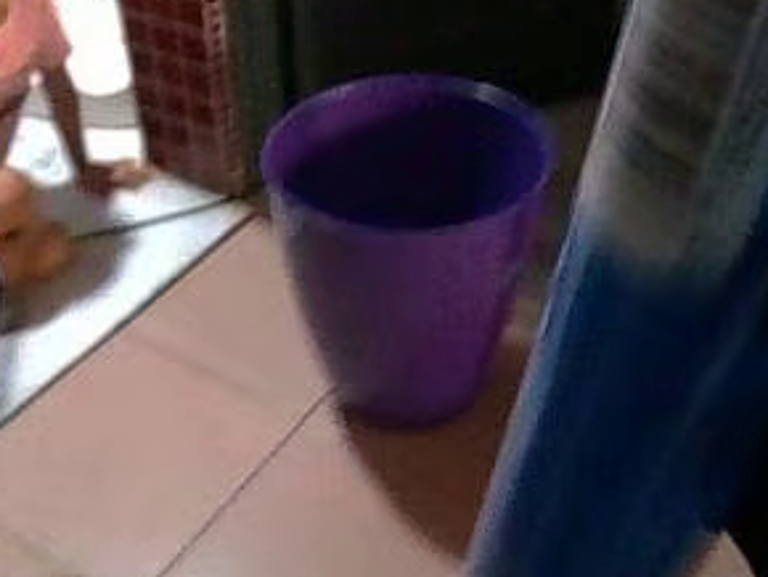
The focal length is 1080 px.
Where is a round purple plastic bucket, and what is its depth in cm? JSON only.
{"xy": [411, 273], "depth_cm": 91.2}
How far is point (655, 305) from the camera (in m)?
0.08
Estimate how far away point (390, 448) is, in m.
1.05
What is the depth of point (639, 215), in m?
0.07
